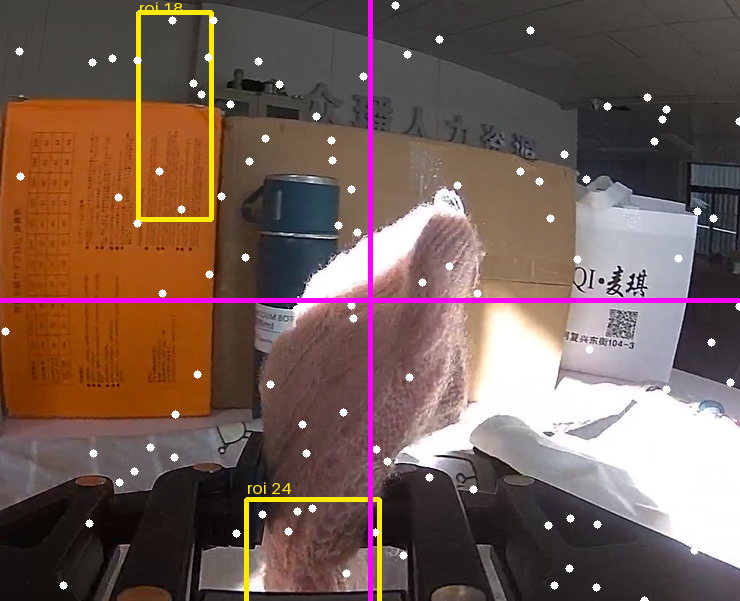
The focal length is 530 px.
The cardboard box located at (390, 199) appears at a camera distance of 495mm.
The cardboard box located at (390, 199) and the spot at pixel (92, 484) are 439mm apart.
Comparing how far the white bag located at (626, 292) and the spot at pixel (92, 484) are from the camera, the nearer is the spot at pixel (92, 484).
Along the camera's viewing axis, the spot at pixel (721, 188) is 4927mm out.
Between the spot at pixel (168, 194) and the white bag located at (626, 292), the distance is 571mm.
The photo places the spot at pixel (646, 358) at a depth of 680mm.
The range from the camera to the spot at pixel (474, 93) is 4840mm.
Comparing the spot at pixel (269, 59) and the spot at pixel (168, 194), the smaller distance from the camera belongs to the spot at pixel (168, 194).
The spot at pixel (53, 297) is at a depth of 384mm.
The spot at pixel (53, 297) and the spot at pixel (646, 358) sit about 719mm from each other.
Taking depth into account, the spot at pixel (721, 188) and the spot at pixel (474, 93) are 3002mm apart.
